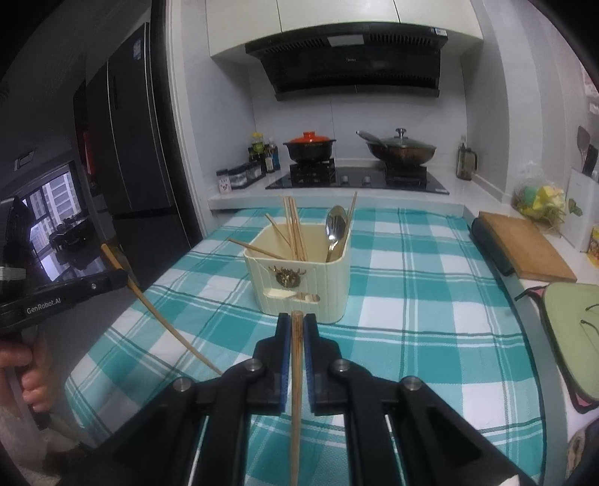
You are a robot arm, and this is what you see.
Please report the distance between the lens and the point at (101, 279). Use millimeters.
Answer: 146
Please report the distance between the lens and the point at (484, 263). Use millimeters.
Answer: 434
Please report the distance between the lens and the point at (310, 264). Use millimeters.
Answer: 318
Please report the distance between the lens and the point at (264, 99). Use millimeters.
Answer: 1143
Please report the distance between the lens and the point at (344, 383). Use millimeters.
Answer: 71
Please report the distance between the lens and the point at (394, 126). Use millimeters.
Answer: 1018
